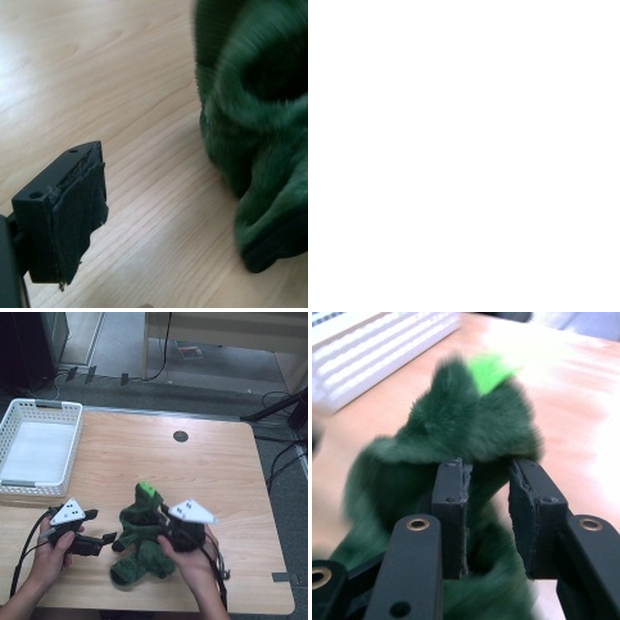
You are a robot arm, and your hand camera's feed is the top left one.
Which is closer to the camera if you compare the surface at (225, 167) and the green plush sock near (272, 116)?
green plush sock near (272, 116)

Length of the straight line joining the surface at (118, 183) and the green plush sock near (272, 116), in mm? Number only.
94

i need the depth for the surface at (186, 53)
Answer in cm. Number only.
26.7

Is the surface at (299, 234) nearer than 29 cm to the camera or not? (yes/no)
yes

